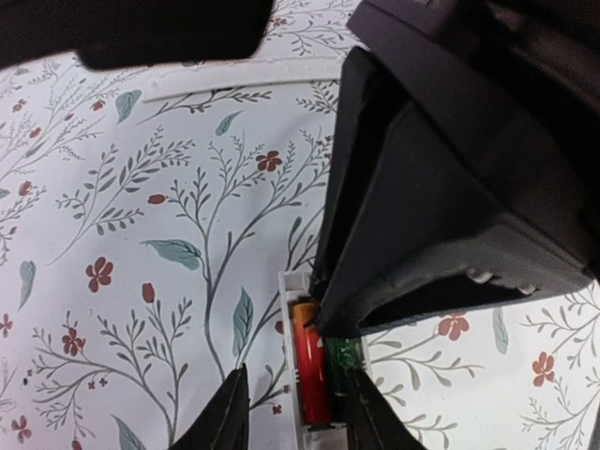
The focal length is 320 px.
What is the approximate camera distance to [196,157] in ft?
0.550

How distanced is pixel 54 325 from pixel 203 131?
13.4cm

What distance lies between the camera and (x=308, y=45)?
228mm

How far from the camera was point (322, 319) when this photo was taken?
8.9 centimetres

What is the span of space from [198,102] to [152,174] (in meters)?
0.060

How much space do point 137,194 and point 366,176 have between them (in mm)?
130

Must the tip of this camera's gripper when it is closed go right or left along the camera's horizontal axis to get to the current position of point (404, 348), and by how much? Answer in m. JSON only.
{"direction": "right", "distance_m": 0.046}

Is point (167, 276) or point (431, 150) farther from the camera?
point (167, 276)

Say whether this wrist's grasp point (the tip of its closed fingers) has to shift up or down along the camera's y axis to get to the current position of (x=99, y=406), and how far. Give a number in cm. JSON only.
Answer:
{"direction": "down", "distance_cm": 2.8}

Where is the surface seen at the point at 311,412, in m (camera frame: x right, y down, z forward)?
(0.005, 0.064, 0.094)

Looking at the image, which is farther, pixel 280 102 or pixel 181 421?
pixel 280 102

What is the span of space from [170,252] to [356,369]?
3.86 inches

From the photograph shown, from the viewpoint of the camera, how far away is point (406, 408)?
112mm

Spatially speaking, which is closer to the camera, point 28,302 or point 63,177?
point 28,302

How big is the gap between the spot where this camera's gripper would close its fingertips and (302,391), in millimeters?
8

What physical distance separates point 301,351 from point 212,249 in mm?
64

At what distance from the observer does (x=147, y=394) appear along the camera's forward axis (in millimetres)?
109

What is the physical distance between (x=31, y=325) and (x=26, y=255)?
41mm

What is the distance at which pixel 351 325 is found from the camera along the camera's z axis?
0.291ft

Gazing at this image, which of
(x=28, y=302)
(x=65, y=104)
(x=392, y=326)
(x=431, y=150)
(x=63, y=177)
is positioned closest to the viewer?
(x=431, y=150)

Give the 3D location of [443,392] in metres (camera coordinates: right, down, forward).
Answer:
(0.064, 0.075, 0.116)

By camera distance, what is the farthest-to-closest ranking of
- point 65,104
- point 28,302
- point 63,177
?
point 65,104 → point 63,177 → point 28,302

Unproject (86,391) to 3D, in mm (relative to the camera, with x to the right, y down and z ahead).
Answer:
(-93, 75, 106)

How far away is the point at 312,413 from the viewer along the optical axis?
9.4cm

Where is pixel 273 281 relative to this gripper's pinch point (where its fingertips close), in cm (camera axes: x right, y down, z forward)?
(-1.1, -2.5, 4.3)

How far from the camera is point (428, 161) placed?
0.123ft

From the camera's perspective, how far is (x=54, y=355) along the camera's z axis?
4.37 inches
